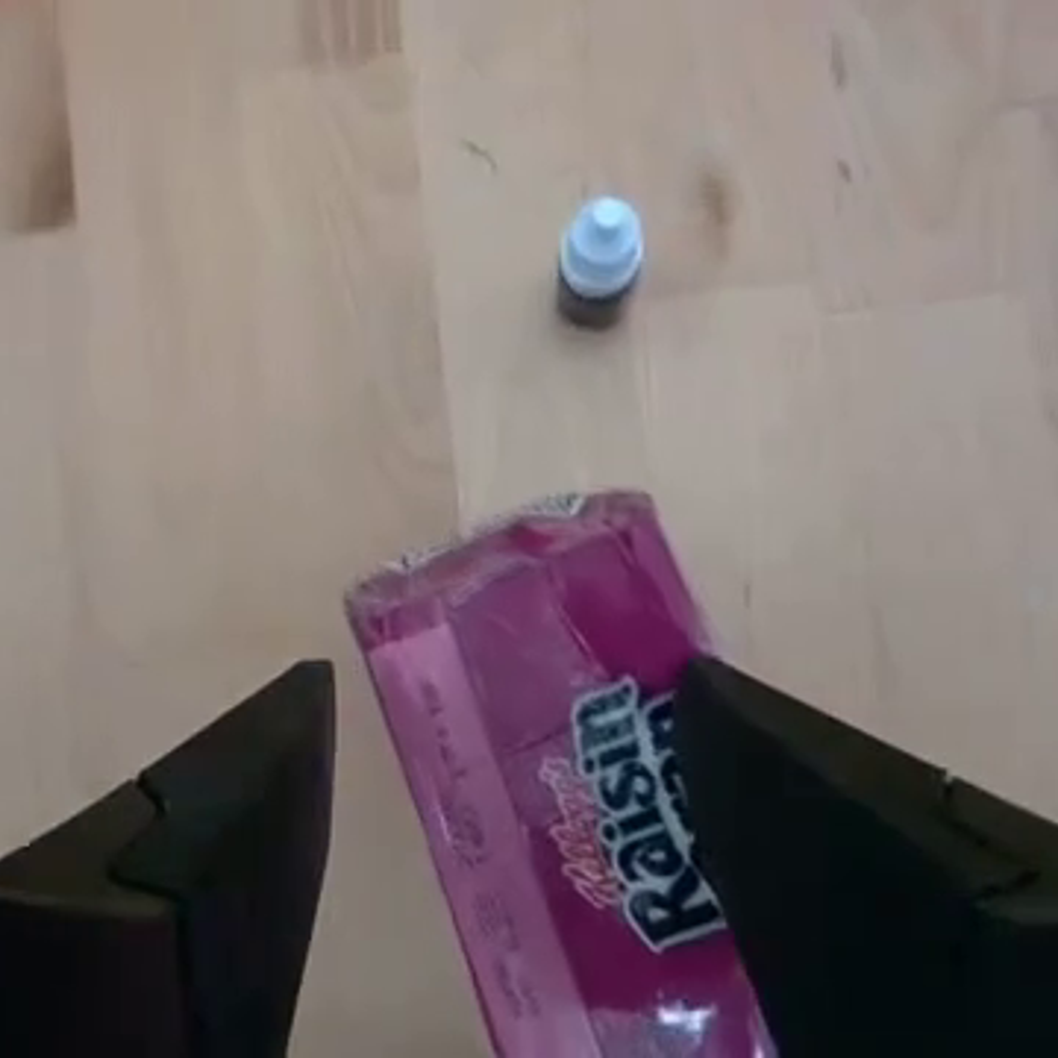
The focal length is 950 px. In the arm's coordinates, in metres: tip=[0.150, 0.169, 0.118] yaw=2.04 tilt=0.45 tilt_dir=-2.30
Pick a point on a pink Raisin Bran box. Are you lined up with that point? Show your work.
Pink Raisin Bran box: pixel (577, 771)
Where the gripper would land: (507, 688)
Gap right in the picture ≈ 0.008 m
Gap up in the picture ≈ -0.010 m
Picture right, in the arm's axes = (cos(yaw), sin(yaw)) = (cos(2.04), sin(2.04)) = (-0.452, 0.892)
Picture up, in the arm's axes = (-sin(yaw), cos(yaw)) = (-0.892, -0.452)
Move = gap right · picture right + gap up · picture up = 0.008 · (-0.452, 0.892) + (-0.010) · (-0.892, -0.452) = (0.005, 0.012) m
New position = tip + move = (0.150, 0.169) + (0.005, 0.012) = (0.155, 0.181) m
Length of the move = √(0.005² + 0.012²) = 0.013 m
Lined up (within 0.02 m)? 0.013 < 0.02, so yes
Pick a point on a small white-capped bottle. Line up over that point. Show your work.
Small white-capped bottle: pixel (598, 263)
Where the gripper would land: (507, 688)
Gap right in the picture ≈ 0.013 m
Gap up in the picture ≈ 0.081 m
Picture right, in the arm's axes = (cos(yaw), sin(yaw)) = (cos(2.04), sin(2.04)) = (-0.452, 0.892)
Picture up, in the arm's axes = (-sin(yaw), cos(yaw)) = (-0.892, -0.452)
Move = gap right · picture right + gap up · picture up = 0.013 · (-0.452, 0.892) + 0.081 · (-0.892, -0.452) = (-0.078, -0.025) m
New position = tip + move = (0.150, 0.169) + (-0.078, -0.025) = (0.072, 0.144) m
Length of the move = √((-0.078)² + (-0.025)²) = 0.082 m
Lined up already (within 0.02 m)? 0.082 ≥ 0.02, so no
